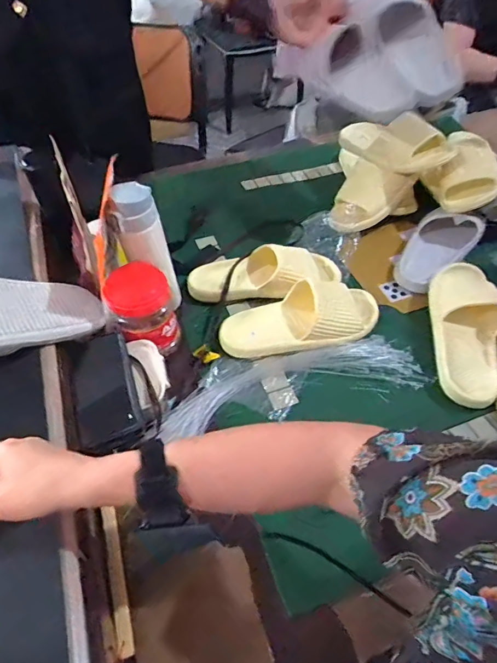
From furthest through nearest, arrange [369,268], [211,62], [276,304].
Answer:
[211,62] → [369,268] → [276,304]

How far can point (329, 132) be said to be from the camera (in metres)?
1.172

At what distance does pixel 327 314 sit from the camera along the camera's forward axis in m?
0.652

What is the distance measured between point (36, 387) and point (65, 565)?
8.40 inches

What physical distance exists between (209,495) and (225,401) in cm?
24.6

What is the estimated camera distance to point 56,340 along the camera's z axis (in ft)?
1.847

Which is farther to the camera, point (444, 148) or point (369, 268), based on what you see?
point (369, 268)

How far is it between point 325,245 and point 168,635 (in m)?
0.638

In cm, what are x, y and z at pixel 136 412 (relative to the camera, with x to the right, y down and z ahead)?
(-13.7, 9.9, 52.5)

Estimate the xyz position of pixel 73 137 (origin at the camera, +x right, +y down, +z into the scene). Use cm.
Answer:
(-36.6, -40.5, 90.0)

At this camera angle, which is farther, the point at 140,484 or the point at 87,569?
the point at 87,569

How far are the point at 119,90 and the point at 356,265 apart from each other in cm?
70.4

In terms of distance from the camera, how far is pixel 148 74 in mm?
1386

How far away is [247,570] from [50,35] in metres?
0.939

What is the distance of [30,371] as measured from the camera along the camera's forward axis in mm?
533

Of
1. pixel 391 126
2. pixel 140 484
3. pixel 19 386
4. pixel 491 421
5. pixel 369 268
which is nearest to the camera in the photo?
pixel 140 484

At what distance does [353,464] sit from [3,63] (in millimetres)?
942

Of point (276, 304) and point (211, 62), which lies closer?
point (276, 304)

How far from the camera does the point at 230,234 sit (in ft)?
3.142

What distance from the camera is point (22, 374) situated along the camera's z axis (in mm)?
528

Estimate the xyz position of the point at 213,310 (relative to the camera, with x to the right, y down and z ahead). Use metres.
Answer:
(-0.059, -0.035, 0.721)

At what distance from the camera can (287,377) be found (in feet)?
2.116

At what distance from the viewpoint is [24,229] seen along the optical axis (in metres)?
0.704
